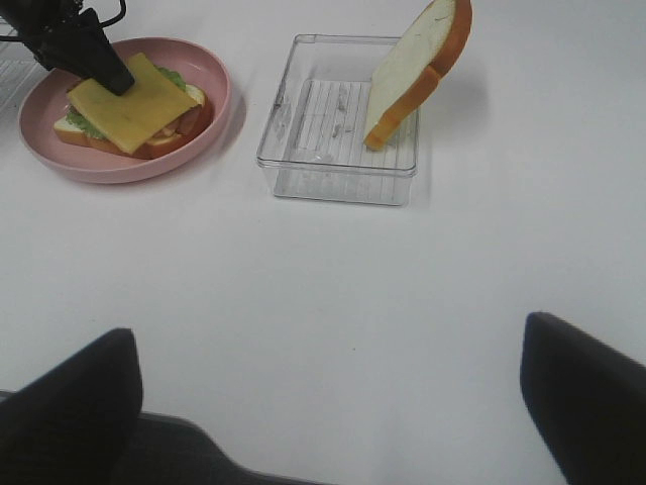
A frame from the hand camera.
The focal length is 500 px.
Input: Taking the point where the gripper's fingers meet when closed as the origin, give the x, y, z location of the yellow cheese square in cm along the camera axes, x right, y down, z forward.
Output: (-17.8, -12.7, 34.4)
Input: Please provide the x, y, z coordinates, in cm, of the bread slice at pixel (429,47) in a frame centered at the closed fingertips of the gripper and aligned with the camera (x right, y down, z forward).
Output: (8.7, -17.5, 29.4)
